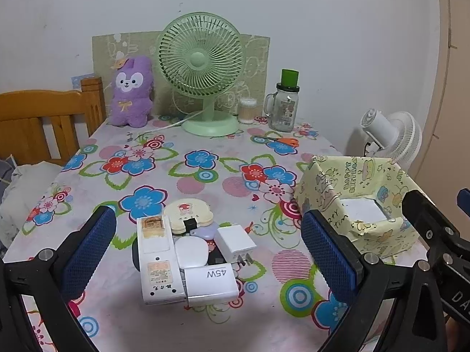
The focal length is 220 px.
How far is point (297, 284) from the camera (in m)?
0.223
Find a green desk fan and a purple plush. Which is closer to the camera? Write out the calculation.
Green desk fan: pixel (201, 58), depth ≈ 47.1 cm
Purple plush: pixel (131, 104), depth ≈ 61.7 cm
Depths: 47.1 < 61.7
Answer: green desk fan
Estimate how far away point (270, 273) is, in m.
0.243
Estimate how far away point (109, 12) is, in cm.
57.8
